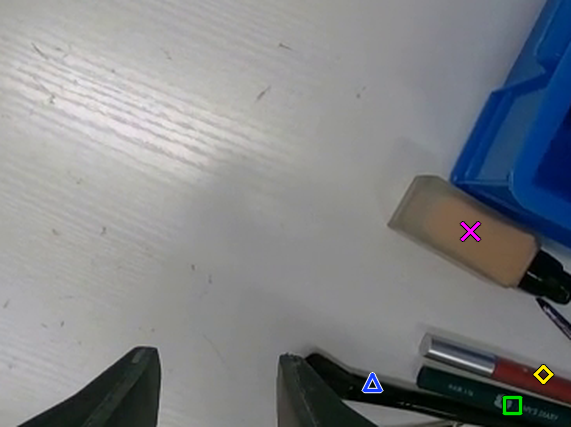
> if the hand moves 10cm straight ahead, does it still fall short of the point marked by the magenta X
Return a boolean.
True
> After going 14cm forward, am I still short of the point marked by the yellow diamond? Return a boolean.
False
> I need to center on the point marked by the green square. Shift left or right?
Right.
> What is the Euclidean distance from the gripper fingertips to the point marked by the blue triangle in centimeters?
Approx. 21.4cm.
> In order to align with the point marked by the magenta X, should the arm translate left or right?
Right.
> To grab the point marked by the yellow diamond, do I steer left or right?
Right.
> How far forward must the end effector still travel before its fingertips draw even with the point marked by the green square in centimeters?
Approx. 9.0cm.
